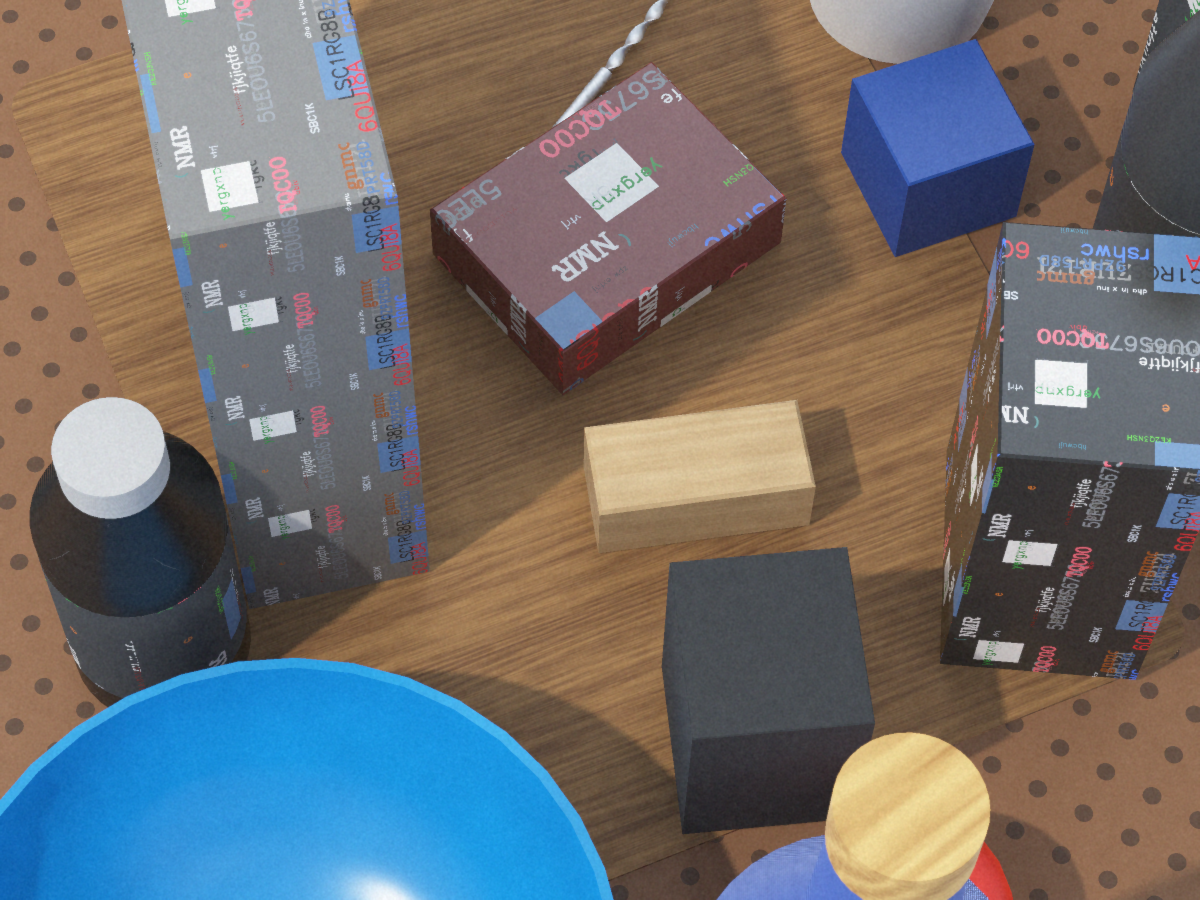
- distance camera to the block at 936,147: 94.4 cm
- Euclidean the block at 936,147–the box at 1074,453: 18.4 cm
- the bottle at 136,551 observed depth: 81.2 cm
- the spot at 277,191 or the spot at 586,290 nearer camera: The spot at 277,191
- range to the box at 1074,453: 78.9 cm
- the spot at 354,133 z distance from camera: 74.0 cm
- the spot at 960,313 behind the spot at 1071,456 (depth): 17.8 cm
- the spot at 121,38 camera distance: 101.5 cm
